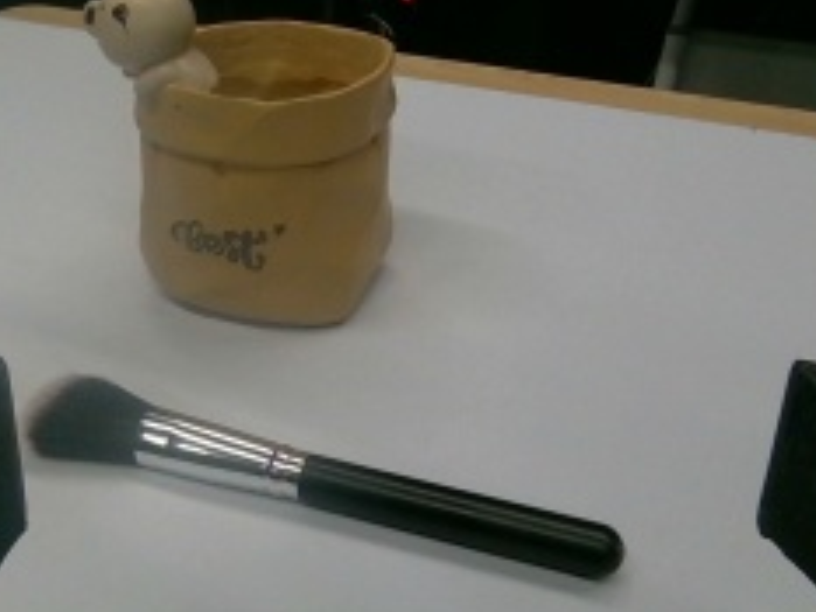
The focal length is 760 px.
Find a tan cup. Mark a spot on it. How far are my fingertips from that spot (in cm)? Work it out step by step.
Where the fingertips would meet: at (380, 397), depth ≈ 11.2 cm
Tan cup: at (264, 152), depth ≈ 20.5 cm
Forward = object depth - fingertip depth = 20.5 - 11.2 = 9.3 cm
Right of the fingertips ≈ -2.4 cm
Down from the fingertips ≈ -6.1 cm
Total distance = √(forward² + right² + down²) = √(9.3² + (-2.4)² + (-6.1)²) = 11.4 cm
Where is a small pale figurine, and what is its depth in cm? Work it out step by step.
Location: (138, 19)
Edges: (99, 44), (194, 19)
Size in the image = √((194 - 99)² + (44 - 19)²) = 98 px
Actual size ≈ 2.6 cm
Distance = focal length × actual size / size in the image = 760 × 2.6 / 98 = 20.2 cm
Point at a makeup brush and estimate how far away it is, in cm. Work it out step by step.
Location: (92, 424)
Edges: (37, 409), (618, 539)
Size in the image = √((618 - 37)² + (539 - 409)²) = 595 px
Actual size ≈ 14.5 cm
Distance = focal length × actual size / size in the image = 760 × 14.5 / 595 = 18.5 cm
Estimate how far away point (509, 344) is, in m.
0.24
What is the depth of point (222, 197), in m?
0.22
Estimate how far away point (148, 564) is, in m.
0.18
